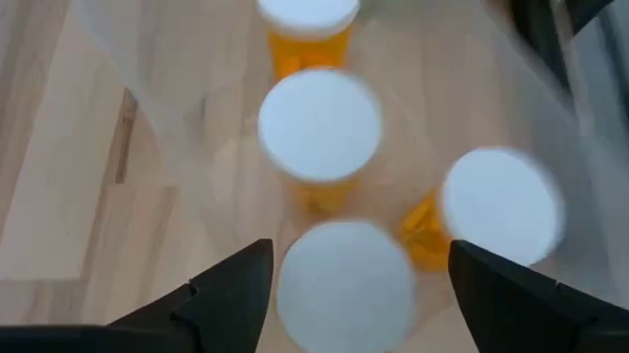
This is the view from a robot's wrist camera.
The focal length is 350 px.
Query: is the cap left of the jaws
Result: nope
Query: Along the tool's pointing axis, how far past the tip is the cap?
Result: around 1.7 cm
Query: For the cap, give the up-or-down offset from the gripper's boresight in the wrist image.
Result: up by 1.0 cm
